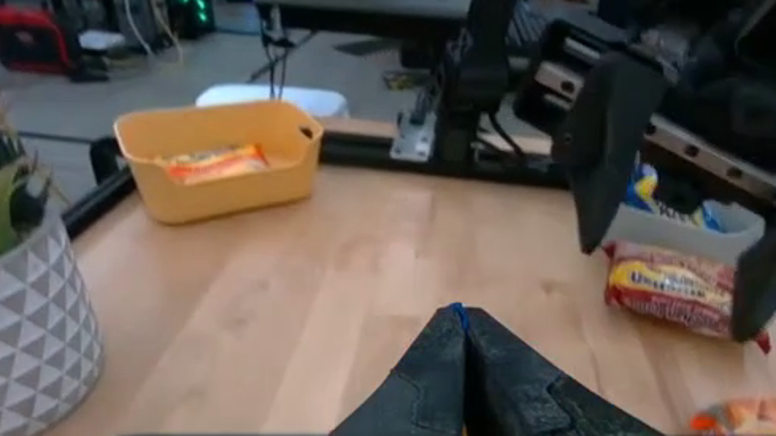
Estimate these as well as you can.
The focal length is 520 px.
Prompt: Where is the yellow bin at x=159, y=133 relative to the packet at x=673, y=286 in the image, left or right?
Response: left

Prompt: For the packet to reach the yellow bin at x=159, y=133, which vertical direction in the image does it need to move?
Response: up

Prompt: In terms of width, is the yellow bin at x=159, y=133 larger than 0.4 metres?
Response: no

